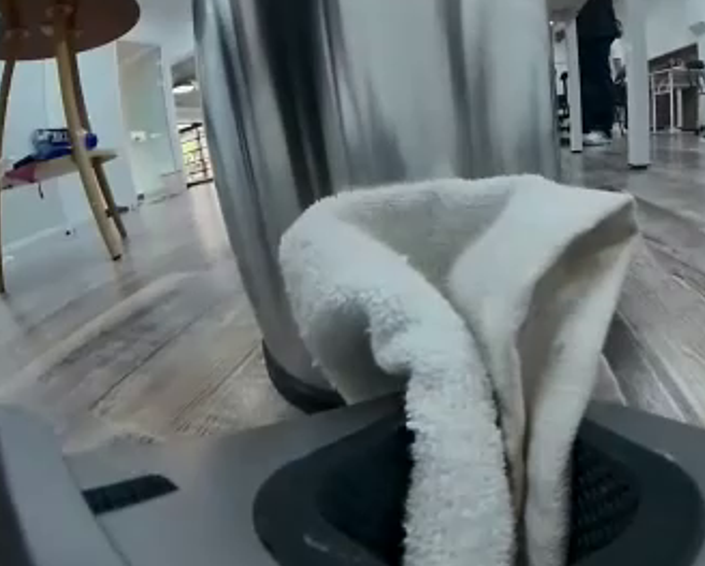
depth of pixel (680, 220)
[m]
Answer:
~0.281 metres
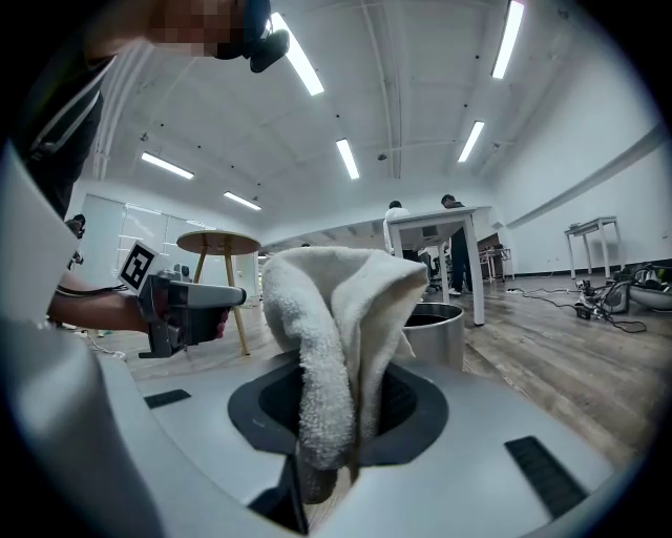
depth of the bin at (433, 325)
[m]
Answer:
~0.204 metres
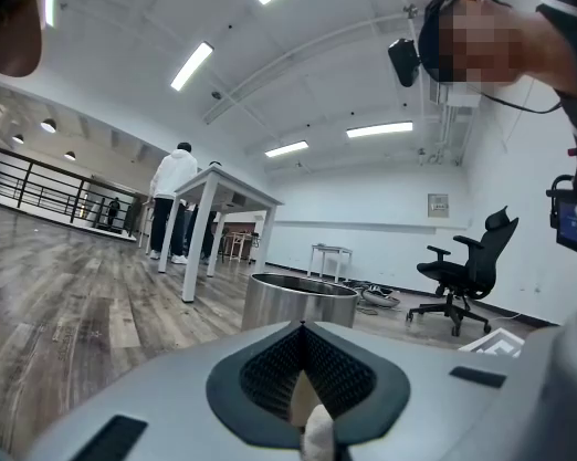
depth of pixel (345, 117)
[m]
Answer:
~3.169 metres
